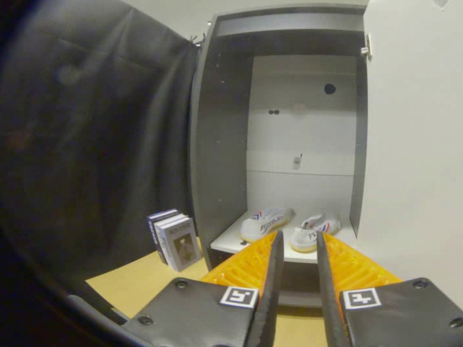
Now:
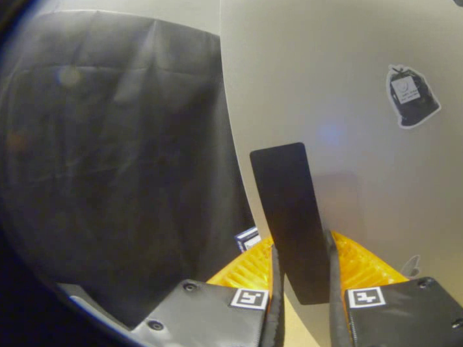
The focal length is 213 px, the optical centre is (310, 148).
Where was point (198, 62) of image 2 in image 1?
[151, 55]
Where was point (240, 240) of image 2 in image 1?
[151, 220]
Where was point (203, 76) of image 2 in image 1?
[151, 69]
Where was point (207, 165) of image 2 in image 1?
[132, 148]
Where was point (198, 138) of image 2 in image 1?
[130, 124]
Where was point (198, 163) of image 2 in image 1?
[126, 145]
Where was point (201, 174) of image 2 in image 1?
[126, 155]
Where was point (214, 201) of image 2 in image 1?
[132, 180]
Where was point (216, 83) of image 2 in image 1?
[160, 77]
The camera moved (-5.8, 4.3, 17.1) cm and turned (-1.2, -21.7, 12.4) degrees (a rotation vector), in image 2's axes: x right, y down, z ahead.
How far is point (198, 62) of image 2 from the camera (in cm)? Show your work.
In image 1: (151, 55)
Lens distortion: too large to triangulate
Depth by eye ≈ 69.1 cm
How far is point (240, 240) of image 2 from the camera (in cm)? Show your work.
In image 1: (151, 220)
Lens distortion: too large to triangulate
Depth by eye ≈ 54.5 cm
